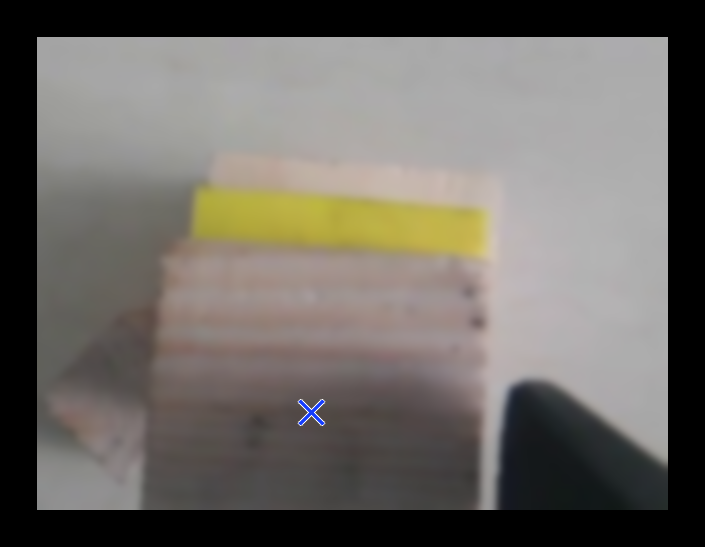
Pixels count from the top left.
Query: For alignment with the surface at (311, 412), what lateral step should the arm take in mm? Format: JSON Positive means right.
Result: {"right_mm": 7}
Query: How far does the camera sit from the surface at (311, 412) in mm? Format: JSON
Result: {"result_mm": 134}
